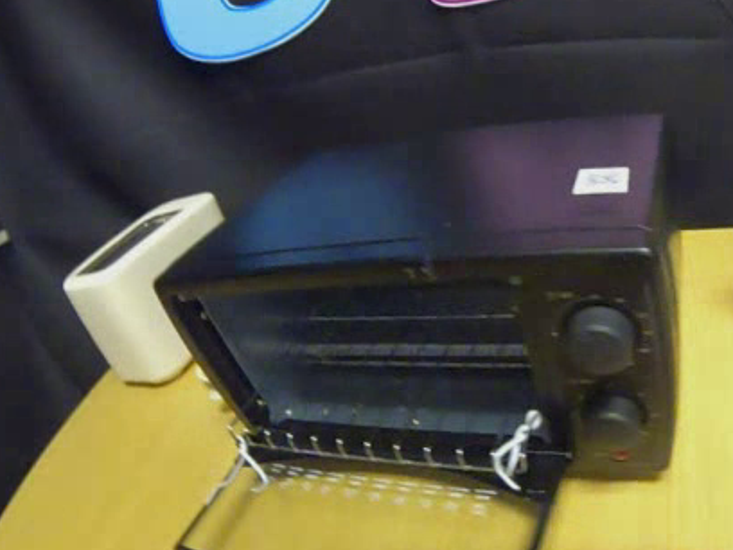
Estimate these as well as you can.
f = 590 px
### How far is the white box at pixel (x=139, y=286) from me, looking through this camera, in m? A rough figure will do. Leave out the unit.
0.62

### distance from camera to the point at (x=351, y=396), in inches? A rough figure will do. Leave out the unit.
18

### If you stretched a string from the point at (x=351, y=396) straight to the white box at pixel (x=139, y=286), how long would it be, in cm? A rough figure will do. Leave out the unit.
31

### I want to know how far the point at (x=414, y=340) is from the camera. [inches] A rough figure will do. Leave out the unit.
18

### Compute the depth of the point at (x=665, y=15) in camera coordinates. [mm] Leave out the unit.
582

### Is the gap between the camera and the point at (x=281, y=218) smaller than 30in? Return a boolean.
True

